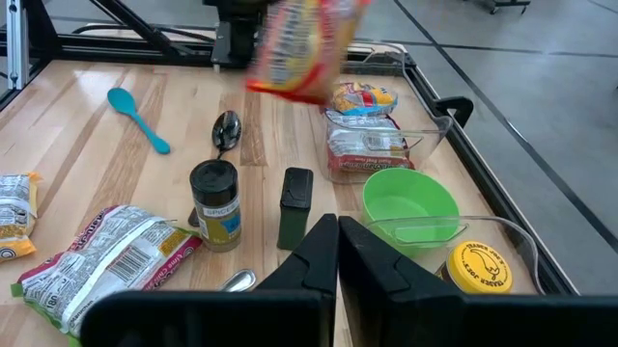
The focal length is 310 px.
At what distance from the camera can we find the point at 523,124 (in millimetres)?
2353

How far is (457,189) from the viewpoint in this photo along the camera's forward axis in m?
0.47

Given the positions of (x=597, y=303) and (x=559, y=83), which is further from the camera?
(x=559, y=83)

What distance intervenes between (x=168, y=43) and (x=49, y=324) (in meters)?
0.51

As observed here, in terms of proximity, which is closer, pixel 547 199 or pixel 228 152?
pixel 228 152

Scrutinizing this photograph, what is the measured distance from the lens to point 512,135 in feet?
7.33

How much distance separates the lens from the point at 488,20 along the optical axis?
3.99m

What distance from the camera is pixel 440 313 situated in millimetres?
39

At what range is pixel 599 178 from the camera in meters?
1.99

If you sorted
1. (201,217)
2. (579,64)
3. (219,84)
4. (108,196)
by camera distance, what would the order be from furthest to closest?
(579,64) → (219,84) → (108,196) → (201,217)

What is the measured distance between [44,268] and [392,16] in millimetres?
4156

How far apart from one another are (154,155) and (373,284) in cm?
45.7

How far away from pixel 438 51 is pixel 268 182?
329.0 centimetres

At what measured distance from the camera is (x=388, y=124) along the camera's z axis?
1.568 feet

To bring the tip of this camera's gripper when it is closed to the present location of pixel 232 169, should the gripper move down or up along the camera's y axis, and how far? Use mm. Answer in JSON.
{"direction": "up", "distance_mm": 25}

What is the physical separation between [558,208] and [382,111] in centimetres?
182.8

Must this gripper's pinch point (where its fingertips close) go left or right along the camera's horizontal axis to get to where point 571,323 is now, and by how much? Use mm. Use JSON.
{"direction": "right", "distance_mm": 19}

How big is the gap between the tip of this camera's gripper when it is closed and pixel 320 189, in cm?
33.3

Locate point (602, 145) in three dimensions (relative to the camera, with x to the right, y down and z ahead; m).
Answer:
(2.125, -0.225, 2.264)

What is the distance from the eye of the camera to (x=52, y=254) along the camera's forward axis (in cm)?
33.1

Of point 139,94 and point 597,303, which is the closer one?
point 597,303

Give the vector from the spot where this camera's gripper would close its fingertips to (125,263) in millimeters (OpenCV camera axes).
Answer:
(-183, 64, 182)

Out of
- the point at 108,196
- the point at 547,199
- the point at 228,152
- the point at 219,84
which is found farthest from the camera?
the point at 547,199

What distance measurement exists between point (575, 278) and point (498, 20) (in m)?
3.79

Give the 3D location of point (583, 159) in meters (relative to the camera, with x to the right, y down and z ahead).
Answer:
(1.863, -0.112, 2.116)

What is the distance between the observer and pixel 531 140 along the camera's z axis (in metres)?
2.22

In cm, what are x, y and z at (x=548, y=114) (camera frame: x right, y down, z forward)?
(192.4, -49.7, 250.2)
